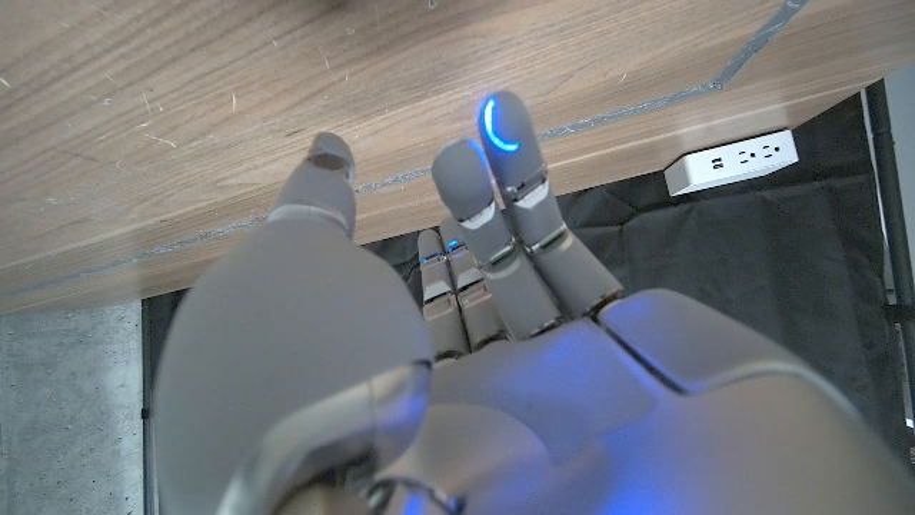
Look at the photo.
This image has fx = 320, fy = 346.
| width (the strip) (inches) | 2.0 |
| the strip range from camera (inches) | 18.2 |
